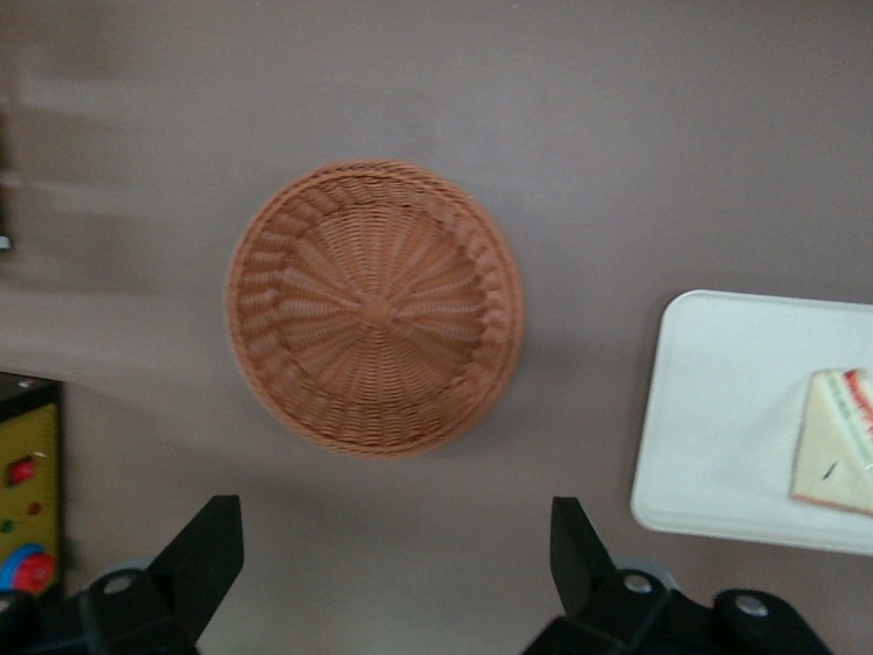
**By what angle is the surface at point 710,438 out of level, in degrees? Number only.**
0

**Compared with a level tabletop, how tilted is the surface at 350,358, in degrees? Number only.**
2

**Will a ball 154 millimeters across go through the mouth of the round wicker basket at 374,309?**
Yes

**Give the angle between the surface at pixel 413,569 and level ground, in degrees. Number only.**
0

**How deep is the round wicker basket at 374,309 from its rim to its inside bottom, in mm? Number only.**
46

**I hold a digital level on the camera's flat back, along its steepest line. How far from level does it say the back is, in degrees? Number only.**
11

